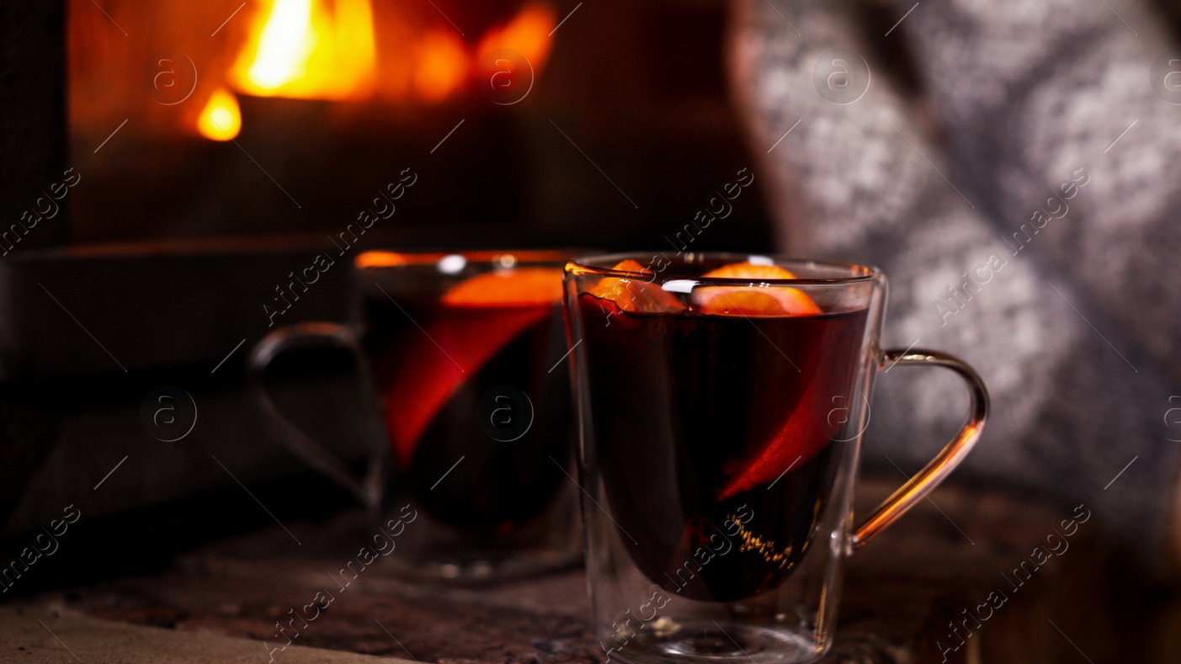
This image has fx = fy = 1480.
- Quick one: depth of the glass mug handle at pixel 940,459 (mm)? No need to be exact.
- About 409 millimeters.
- How far off is the orange slice in wine at pixel 754,294 from whoever took this picture (mm)? No need to be exact.
- About 373 millimeters.
- Is the red mulled wine at pixel 720,437 set back farther from the camera than the second glass cup at pixel 460,403?
- No.
